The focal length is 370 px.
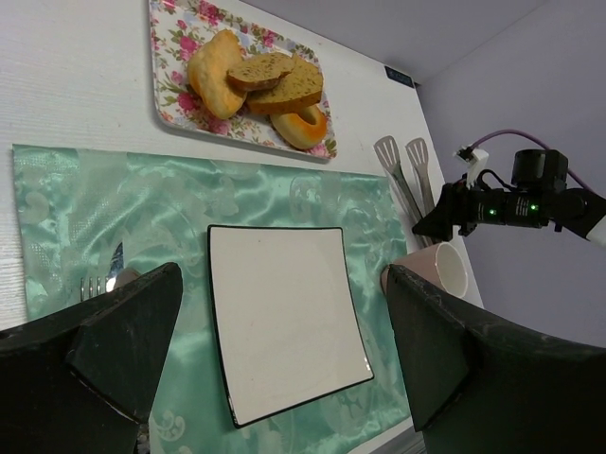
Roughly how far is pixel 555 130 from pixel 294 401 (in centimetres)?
73.3

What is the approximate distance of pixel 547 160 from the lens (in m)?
0.538

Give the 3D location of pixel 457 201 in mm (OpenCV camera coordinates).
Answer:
(271, -48, 619)

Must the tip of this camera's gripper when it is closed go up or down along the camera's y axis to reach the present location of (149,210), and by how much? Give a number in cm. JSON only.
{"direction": "up", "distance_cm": 3.8}

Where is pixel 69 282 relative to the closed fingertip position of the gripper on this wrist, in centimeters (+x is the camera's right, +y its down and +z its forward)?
(-19.8, 3.0, 18.1)

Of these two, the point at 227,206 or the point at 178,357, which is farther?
the point at 227,206

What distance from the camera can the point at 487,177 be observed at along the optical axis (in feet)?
2.754

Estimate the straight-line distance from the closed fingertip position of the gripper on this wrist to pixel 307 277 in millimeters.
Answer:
346

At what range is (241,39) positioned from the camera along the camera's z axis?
564 mm

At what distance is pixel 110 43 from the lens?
42.7cm

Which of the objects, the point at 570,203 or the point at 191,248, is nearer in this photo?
the point at 191,248

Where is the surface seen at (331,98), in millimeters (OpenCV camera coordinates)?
(65, -238, 671)

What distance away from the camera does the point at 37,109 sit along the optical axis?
0.358 m

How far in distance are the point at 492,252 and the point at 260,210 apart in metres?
0.607

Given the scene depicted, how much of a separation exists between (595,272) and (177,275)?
0.831 meters

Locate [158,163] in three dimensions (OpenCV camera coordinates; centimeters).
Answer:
(-15.4, -7.6, 41.6)

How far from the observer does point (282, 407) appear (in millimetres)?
412

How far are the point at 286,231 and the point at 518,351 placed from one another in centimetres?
43.1

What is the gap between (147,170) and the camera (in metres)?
0.406

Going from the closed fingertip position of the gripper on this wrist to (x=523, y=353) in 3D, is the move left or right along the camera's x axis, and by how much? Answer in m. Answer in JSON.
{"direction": "right", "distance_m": 0.044}

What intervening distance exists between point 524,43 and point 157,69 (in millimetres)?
756

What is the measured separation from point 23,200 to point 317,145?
408mm

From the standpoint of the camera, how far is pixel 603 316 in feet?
2.267

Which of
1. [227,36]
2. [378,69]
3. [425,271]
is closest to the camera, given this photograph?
[227,36]

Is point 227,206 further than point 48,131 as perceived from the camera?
Yes

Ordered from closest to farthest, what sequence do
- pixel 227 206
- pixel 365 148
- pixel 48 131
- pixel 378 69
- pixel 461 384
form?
1. pixel 461 384
2. pixel 48 131
3. pixel 227 206
4. pixel 365 148
5. pixel 378 69

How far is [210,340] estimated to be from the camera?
39.6 centimetres
